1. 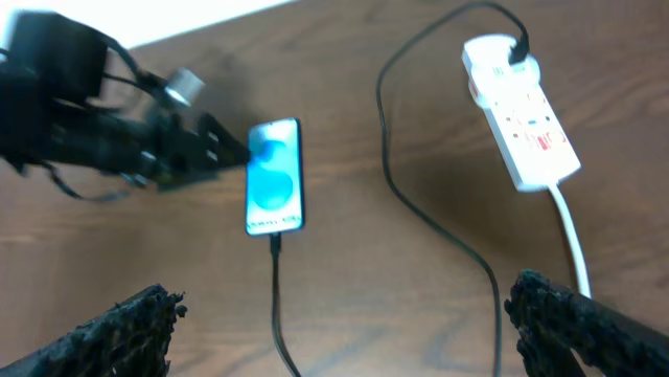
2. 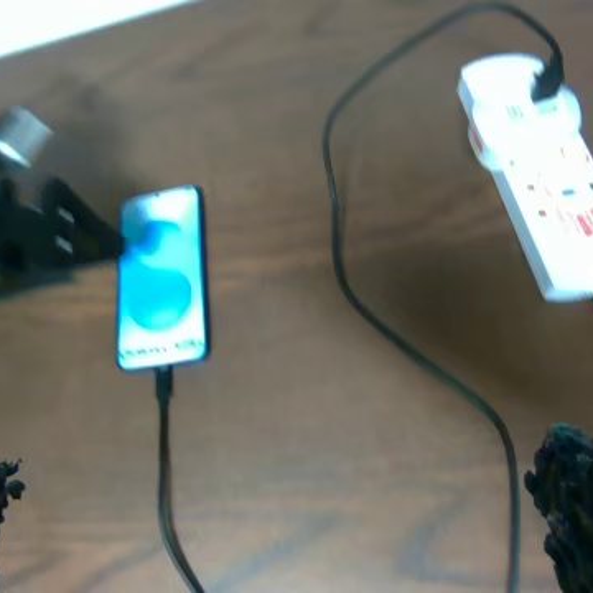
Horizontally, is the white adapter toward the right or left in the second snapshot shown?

Right.

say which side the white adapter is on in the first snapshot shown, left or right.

Right.

